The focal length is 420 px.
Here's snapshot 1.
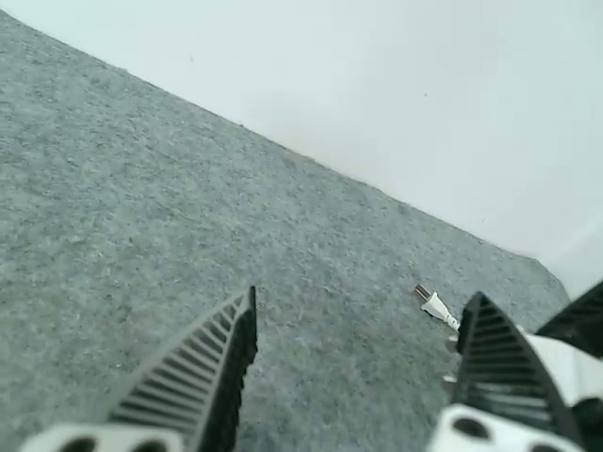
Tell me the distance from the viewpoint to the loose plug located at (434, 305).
412 mm
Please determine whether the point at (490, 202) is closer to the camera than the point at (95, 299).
No
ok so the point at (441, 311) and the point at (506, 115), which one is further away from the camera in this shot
The point at (506, 115)
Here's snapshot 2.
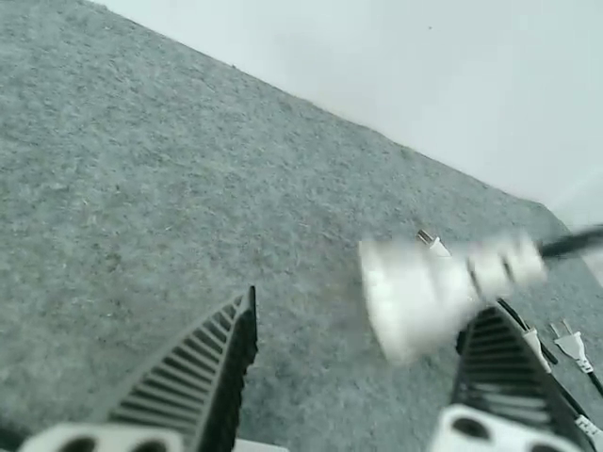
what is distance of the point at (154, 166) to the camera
275 mm
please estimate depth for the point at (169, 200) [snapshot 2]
264 mm
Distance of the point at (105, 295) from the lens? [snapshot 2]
203 mm
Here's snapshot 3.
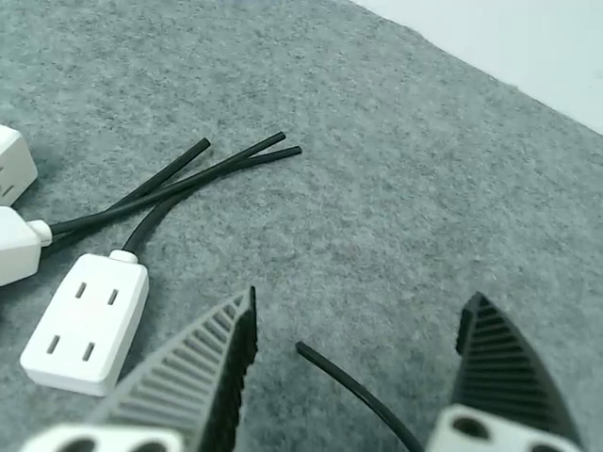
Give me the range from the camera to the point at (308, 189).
236 mm
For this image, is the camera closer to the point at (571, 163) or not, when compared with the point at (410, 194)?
No
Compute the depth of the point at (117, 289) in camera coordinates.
160 mm
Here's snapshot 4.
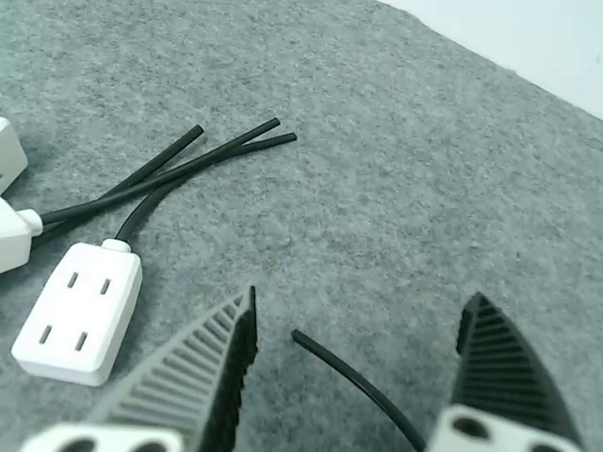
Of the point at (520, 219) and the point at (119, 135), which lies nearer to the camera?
The point at (119, 135)
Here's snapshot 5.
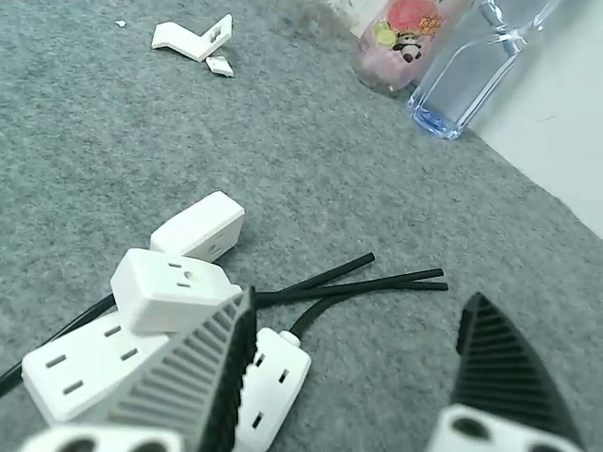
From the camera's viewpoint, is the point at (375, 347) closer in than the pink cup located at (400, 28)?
Yes
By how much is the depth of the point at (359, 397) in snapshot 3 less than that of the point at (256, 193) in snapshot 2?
140 mm
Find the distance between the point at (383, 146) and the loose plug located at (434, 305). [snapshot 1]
205 mm
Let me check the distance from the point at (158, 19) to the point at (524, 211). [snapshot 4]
230 mm
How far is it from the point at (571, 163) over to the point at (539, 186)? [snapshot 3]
53 mm
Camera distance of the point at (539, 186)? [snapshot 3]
293 mm
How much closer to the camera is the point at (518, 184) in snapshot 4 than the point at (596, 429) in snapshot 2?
98 mm
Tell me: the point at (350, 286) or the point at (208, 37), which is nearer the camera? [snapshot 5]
The point at (350, 286)
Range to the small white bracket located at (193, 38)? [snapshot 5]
284 mm
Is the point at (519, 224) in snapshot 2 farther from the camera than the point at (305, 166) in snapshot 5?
Yes
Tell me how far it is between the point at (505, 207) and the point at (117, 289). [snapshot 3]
231 mm
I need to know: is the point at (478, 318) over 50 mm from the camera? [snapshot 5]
Yes
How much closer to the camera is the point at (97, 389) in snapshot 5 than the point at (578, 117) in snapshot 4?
162 mm
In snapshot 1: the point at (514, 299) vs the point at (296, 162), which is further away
The point at (514, 299)
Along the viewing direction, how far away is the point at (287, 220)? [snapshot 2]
319 mm
